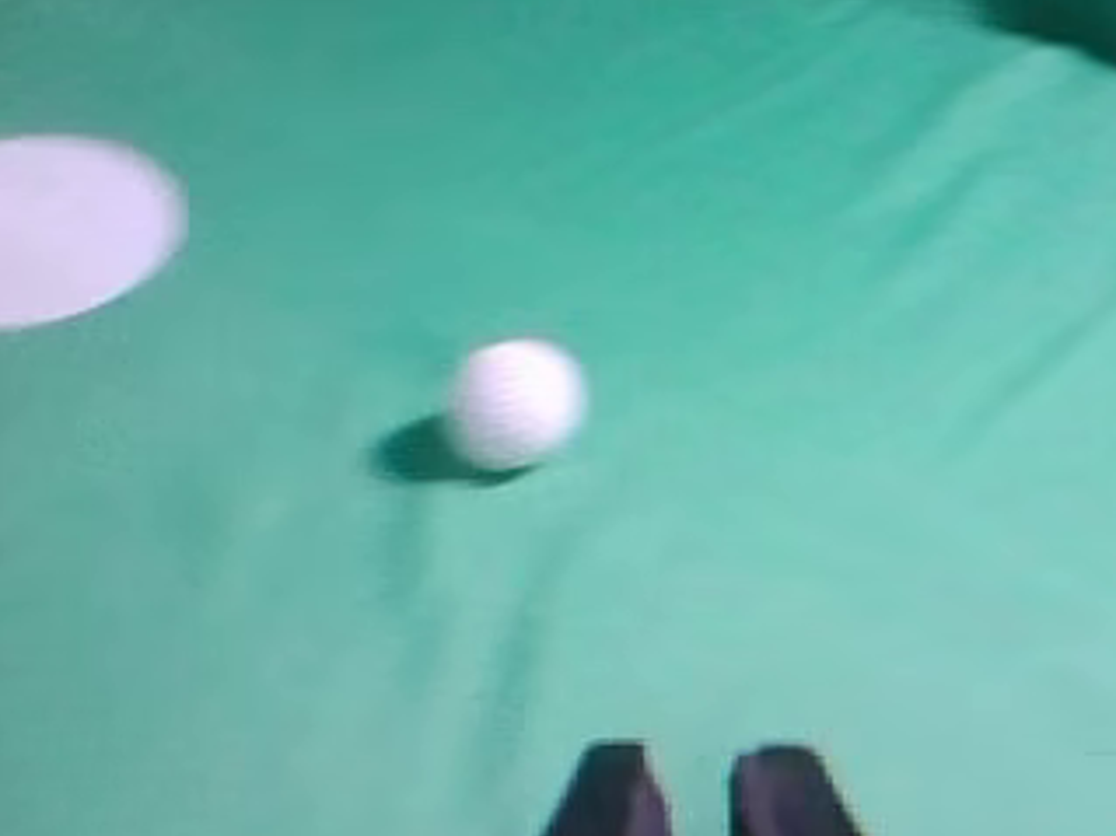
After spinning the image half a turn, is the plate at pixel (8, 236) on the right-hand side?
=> yes
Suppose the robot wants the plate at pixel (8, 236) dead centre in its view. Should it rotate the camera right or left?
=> left
